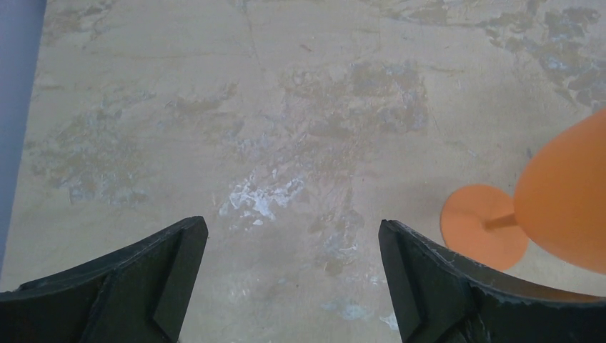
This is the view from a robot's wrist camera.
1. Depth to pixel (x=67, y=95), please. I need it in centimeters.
30.5 centimeters
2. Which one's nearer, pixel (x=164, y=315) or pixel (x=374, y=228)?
Pixel (x=164, y=315)
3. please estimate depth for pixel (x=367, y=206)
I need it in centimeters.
26.9 centimeters
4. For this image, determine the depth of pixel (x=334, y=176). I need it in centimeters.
27.7 centimeters
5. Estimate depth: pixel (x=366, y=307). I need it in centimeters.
24.5 centimeters
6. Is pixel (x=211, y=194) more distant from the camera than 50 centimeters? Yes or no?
No
